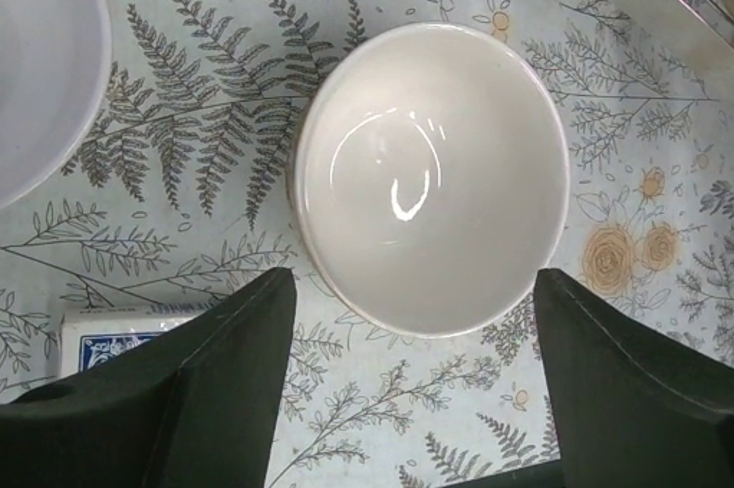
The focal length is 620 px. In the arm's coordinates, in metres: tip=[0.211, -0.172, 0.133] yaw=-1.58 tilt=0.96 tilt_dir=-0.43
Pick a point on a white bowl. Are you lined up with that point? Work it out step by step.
White bowl: pixel (430, 164)
Where the gripper would land, going straight down: (274, 234)
Error right in the picture ~ 0.074 m
Error up in the picture ~ 0.030 m
Picture right, in the arm's axes = (cos(yaw), sin(yaw)) = (cos(-1.58), sin(-1.58)) = (-0.009, -1.000)
Picture up, in the arm's axes = (-sin(yaw), cos(yaw)) = (1.000, -0.009)
Move = error right * picture right + error up * picture up = 0.074 * (-0.009, -1.000) + 0.030 * (1.000, -0.009) = (0.029, -0.074) m
New position = tip + move = (0.211, -0.172) + (0.029, -0.074) = (0.240, -0.246) m
Distance to move = sqrt(0.029**2 + (-0.074)**2) = 0.079 m
Lined up (within 0.02 m)? 0.079 >= 0.02, so no
